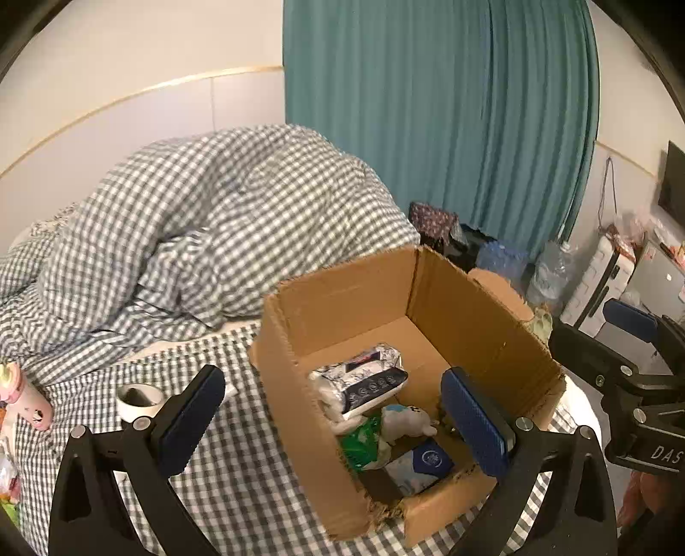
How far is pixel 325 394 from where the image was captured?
0.29m

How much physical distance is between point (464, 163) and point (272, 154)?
1.87m

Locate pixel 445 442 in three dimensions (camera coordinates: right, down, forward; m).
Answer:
(0.148, 0.196, 0.285)

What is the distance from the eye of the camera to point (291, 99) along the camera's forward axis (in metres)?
1.02

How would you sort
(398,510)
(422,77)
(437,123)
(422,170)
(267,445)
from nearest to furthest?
1. (398,510)
2. (267,445)
3. (422,77)
4. (437,123)
5. (422,170)

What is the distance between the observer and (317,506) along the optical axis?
0.631 feet

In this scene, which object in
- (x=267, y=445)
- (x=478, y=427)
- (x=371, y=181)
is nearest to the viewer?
(x=478, y=427)

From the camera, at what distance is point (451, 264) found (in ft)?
1.09

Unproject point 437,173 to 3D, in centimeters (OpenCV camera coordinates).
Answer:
(78.7, -90.2, 172.5)

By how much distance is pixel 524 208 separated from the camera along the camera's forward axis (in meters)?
1.57

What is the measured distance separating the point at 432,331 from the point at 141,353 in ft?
1.76

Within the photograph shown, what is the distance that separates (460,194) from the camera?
6.208 ft

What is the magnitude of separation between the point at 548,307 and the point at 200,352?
71.94 inches

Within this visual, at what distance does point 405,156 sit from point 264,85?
1.02 metres

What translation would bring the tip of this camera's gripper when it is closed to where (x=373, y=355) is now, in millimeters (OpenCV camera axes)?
(52, 45, 199)

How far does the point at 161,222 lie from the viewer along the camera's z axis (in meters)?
0.33

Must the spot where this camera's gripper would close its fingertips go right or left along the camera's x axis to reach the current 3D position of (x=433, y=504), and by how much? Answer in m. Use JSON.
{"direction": "right", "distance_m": 0.070}

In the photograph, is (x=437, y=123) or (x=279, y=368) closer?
(x=279, y=368)

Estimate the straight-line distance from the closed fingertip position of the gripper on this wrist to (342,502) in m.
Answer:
0.13

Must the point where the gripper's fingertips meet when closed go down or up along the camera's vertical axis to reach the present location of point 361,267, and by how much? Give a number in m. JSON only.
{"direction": "up", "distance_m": 0.069}

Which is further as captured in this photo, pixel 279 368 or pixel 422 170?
pixel 422 170

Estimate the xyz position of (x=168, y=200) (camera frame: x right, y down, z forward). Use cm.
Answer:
(-24.9, -14.1, 32.7)

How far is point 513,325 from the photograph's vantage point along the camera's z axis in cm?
25.5

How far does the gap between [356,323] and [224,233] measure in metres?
0.26

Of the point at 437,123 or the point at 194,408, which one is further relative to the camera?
the point at 437,123

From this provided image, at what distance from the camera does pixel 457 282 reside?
329 mm

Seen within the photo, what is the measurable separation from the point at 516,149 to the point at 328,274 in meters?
2.10
